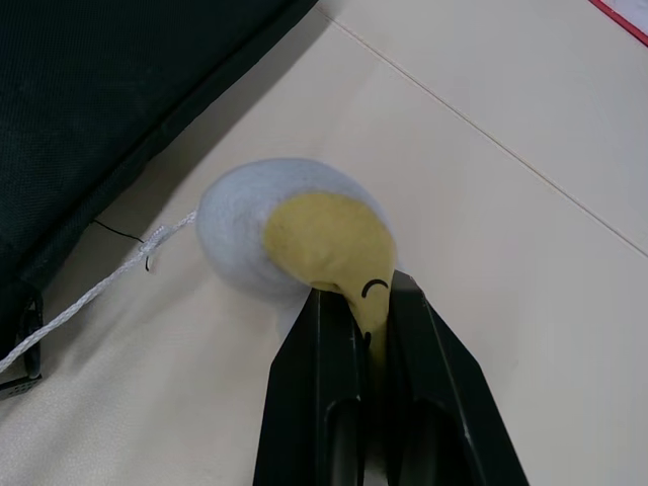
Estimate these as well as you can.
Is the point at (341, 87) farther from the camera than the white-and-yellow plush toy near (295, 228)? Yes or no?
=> Yes
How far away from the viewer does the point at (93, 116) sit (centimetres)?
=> Approximately 10.9 centimetres
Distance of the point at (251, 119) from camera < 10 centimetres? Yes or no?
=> No
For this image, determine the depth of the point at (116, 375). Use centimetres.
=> Approximately 11.9 centimetres
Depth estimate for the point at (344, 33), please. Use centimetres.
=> Approximately 19.9 centimetres
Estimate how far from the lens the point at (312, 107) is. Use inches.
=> Approximately 6.8 inches
